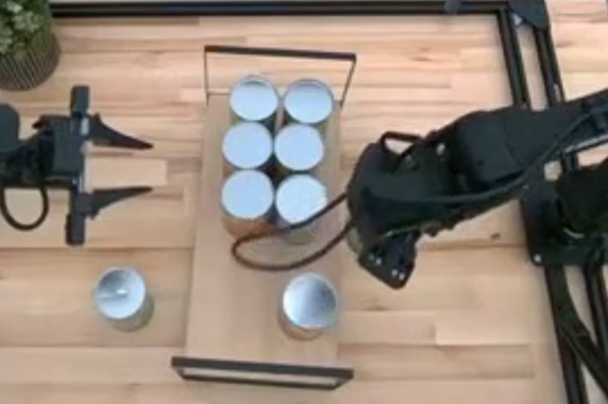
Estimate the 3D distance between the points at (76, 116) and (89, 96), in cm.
3.1
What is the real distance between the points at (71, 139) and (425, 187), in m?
0.37
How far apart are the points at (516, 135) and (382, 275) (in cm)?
21.6
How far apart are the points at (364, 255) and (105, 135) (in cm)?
32.1
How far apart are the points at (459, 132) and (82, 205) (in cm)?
41.8
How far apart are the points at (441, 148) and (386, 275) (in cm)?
15.7
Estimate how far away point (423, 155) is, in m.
0.67
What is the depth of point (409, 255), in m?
0.76
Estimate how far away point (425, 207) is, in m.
0.66
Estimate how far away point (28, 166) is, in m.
0.80
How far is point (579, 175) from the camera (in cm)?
89.9
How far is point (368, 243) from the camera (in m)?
0.76
